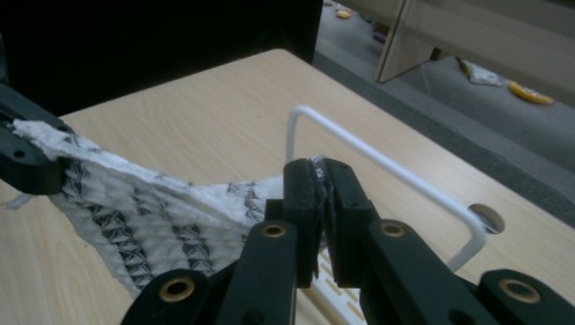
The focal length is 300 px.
[request] Who's farther from the camera here, the cloth seen at (149, 210) or pixel (543, 98)?
[reply] pixel (543, 98)
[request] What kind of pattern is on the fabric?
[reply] Rows of dark geometric shapes on white
[request] Tell me the distance between the camera and pixel (94, 107). [cm]
[reply] 49.9
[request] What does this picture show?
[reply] A black robotic gripper holds one end of a patterned cloth above a light wooden table, with the cloth's other end held by another black device on the left.
[request] Estimate depth: pixel (412, 146). [cm]
[reply] 49.5
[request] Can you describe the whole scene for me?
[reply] A pale cloth with dark markings is stretched between a black gripper in the foreground and another black device at the left, over a light wood-look tabletop. A white bent rod or frame stands behind the near gripper, close to a round hole in the table. In the background there is a grey floor with a few yellowish items lying on it.
[request] Depth-wise, which is further back, pixel (502, 206) or pixel (435, 285)?
[reply] pixel (502, 206)
